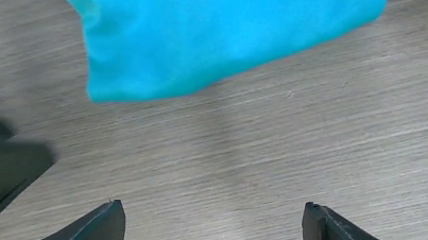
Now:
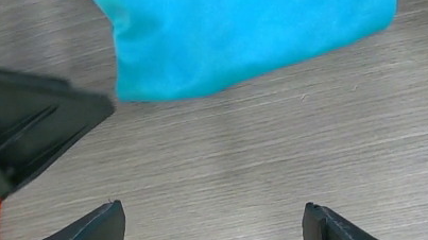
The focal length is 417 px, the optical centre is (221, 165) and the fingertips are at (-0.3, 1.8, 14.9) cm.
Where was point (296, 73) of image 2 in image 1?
[281, 68]
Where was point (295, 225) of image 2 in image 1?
[284, 229]
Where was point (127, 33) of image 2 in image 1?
[98, 28]
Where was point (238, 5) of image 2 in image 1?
out of view
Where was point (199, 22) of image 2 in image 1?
[176, 16]
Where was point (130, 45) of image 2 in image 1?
[101, 41]
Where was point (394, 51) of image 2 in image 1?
[385, 43]
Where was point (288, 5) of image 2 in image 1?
out of view
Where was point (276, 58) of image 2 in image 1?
[260, 54]
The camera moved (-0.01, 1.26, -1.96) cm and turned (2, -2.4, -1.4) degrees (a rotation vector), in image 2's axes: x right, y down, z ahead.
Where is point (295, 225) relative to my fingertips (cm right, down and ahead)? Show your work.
Same point in image 1: (284, 229)
Lens distortion: small
Without the rotation = (284, 229) rotated by (-2, 2.4, 1.4) degrees = (301, 246)
Disparity in y = 246 - 225 = 21 px
Pixels from centre = 246 - 165 = 81 px
Depth = (focal length * move down - pixels from centre * move ahead) / disparity = (417 * 1.26 - 81 * (-1.96)) / 21 = (525.42 - (-158.76)) / 21 = 684.18 / 21 = 32.6 cm
Right of the camera = (x - centre x) * depth / focal length = (295 - 221) * 32.6 / 417 = 5.8 cm
Down from the camera = (y - centre y) * depth / focal length = (225 - 165) * 32.6 / 417 = 4.7 cm
Offset = (right, down, depth) - fingertips = (5.8, 4.7, 32.6) - (-0.3, 1.8, 14.9) = (6.1, 2.9, 17.7) cm
Between the fingers? no
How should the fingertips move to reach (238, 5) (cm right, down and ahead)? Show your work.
Same point in image 1: out of view, so can't triangulate
Estimated depth ≈ 28.5 cm
Right of the camera = (x - centre x) * depth / focal length = (238 - 221) * 28.5 / 417 = 1.2 cm
Down from the camera = (y - centre y) * depth / focal length = (5 - 165) * 28.5 / 417 = -10.9 cm
Offset = (right, down, depth) - fingertips = (1.2, -10.9, 28.5) - (-0.3, 1.8, 14.9) = (1.5, -12.7, 13.6) cm
Between the fingers? no
